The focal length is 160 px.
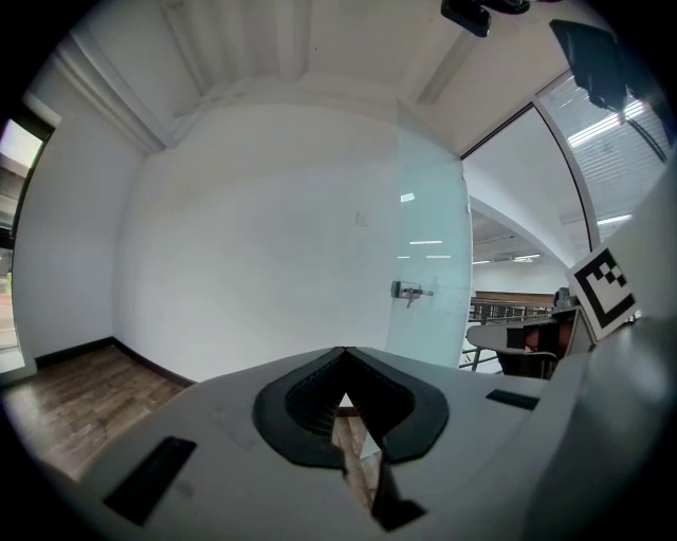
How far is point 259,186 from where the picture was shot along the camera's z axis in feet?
3.192

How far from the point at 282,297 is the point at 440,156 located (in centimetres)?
179.7

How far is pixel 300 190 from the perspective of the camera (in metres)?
1.016

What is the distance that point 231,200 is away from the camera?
0.937 meters

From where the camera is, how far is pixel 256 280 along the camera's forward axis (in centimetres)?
94.4

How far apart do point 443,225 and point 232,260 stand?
62.83 inches

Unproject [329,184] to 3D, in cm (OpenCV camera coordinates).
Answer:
(-8.7, -59.9, 104.9)

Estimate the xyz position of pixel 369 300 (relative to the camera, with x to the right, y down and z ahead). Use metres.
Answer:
(0.187, 0.213, 1.048)

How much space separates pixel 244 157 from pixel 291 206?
0.587 m

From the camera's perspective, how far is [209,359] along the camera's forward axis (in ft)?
2.797

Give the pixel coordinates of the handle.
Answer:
[412, 291]

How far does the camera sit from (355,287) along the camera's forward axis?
1039 mm

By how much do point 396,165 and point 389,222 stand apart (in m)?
0.529

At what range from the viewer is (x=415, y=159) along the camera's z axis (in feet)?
3.727

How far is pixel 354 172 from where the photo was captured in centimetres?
108.3
